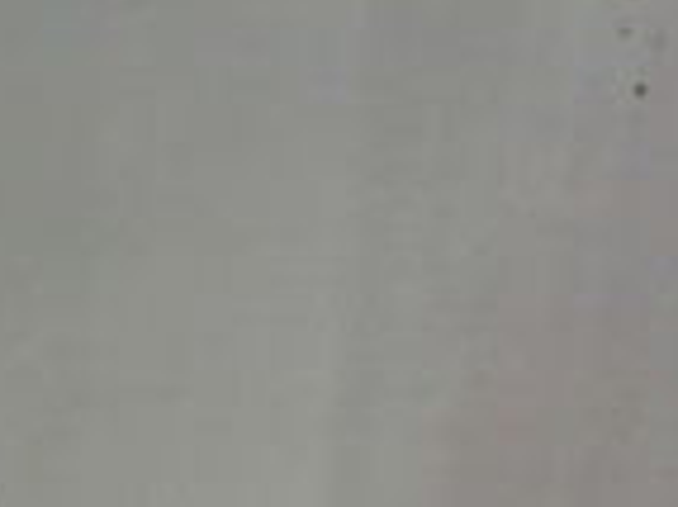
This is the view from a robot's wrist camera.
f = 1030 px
Can you tell how far the spot at pixel (x=73, y=499) is from the camera? [inches]
Answer:
approximately 9.3 inches
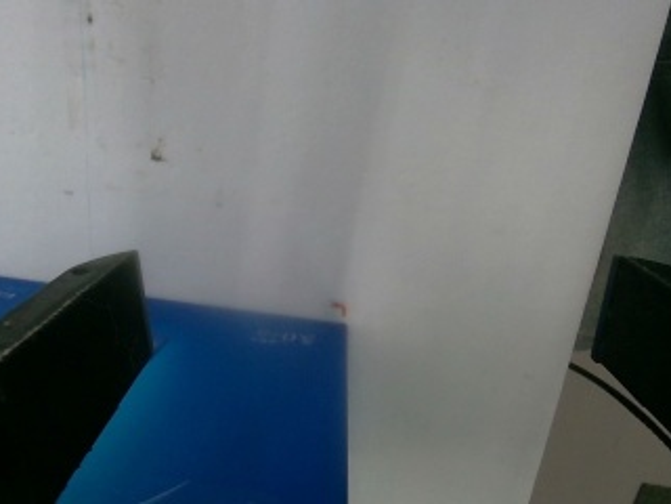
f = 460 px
Can you tell how far the spot at pixel (x=97, y=24) is from the camera? [inches]
Answer:
approximately 9.1 inches
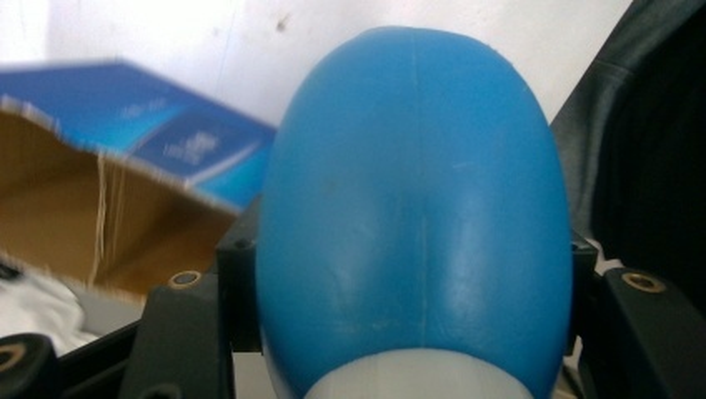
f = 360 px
Can you tell how far the spot at pixel (x=178, y=55) is from the camera? [inches]
Answer:
approximately 12.6 inches
